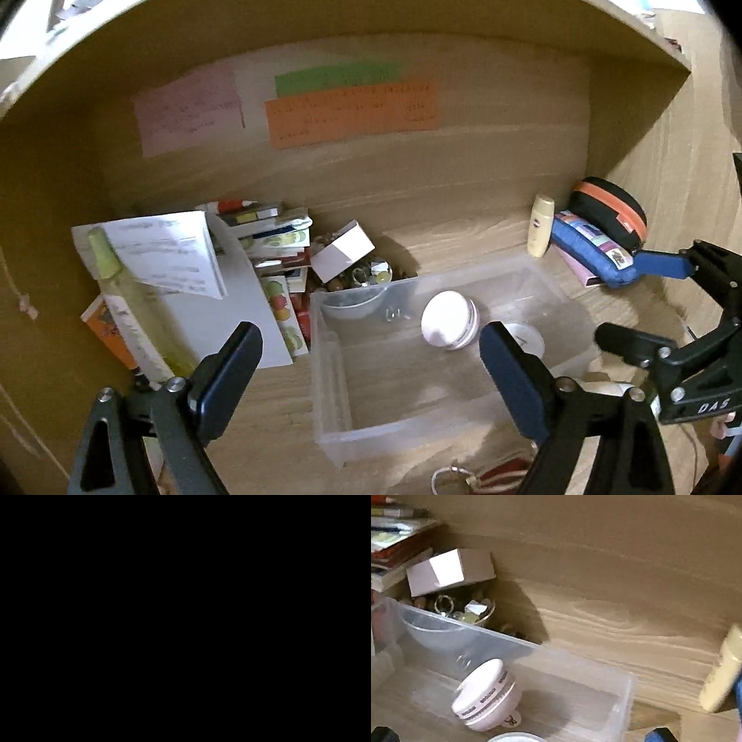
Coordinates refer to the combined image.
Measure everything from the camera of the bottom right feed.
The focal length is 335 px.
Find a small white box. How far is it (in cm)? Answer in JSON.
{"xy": [450, 569], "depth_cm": 32.2}
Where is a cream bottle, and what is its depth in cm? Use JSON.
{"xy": [728, 667], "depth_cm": 28.9}
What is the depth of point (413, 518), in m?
0.344
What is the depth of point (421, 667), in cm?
35.3
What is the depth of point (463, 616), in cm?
33.8
